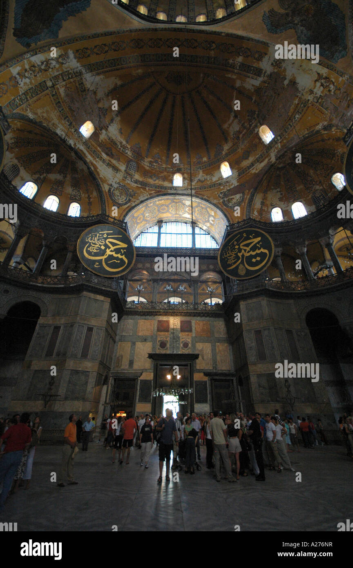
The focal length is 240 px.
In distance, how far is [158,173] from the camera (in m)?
21.0

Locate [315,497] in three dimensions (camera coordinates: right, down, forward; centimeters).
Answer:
(223, 342, 391)

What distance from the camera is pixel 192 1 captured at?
1886cm

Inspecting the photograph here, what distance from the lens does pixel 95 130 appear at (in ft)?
58.9

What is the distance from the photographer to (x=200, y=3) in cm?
1889

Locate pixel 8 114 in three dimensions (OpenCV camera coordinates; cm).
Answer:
(-927, -936, 1352)

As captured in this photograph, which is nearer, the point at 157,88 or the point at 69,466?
the point at 69,466

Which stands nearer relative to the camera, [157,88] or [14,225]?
[14,225]

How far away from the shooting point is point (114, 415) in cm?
1442

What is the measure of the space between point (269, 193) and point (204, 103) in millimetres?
9297

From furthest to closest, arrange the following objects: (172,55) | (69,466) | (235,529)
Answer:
(172,55) > (69,466) > (235,529)

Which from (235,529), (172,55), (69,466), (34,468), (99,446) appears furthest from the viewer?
(172,55)

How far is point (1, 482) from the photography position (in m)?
3.87

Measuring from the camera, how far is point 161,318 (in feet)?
58.9

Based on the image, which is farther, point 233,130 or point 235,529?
point 233,130

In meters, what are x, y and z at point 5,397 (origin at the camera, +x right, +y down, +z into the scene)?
(-10.03, 6.65, 14.34)

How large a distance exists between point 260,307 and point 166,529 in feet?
42.9

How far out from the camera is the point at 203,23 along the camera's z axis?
1591 cm

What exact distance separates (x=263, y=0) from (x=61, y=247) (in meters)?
20.5

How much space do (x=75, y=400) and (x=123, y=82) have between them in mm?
21303

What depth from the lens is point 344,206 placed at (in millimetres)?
14516

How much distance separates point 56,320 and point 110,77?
17.0 m

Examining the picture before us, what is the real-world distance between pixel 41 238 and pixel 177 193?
435 inches
